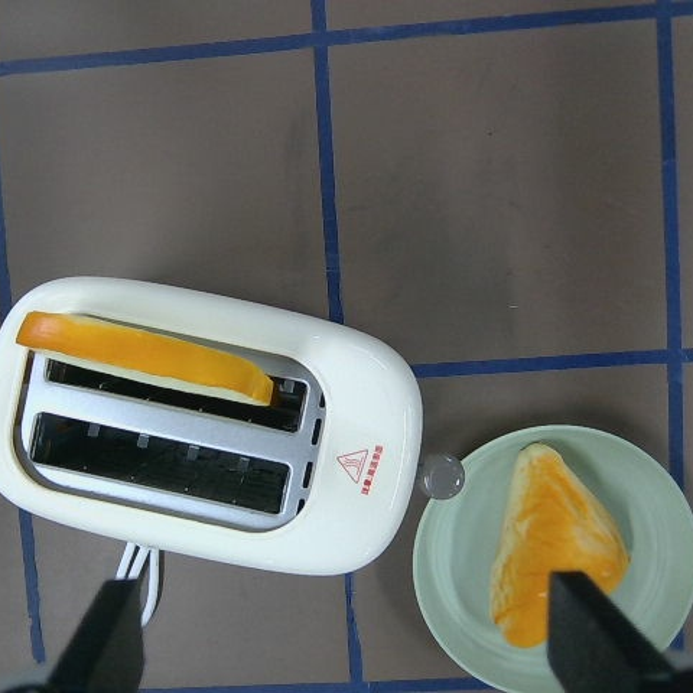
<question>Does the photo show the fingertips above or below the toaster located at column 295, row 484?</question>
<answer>The fingertips appear below the toaster located at column 295, row 484 in the photo.</answer>
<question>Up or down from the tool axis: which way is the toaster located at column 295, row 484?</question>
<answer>In the tool frame, the vertical direction toward the toaster located at column 295, row 484 is down.</answer>
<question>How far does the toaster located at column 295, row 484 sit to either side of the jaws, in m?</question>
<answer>For the toaster located at column 295, row 484: 0.010 m to the left.</answer>
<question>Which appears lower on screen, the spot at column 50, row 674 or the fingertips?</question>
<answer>In the image, the spot at column 50, row 674 appears lower than the fingertips.</answer>
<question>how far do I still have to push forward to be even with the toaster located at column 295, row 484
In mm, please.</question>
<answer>Roughly 174 mm ahead of the tips.</answer>
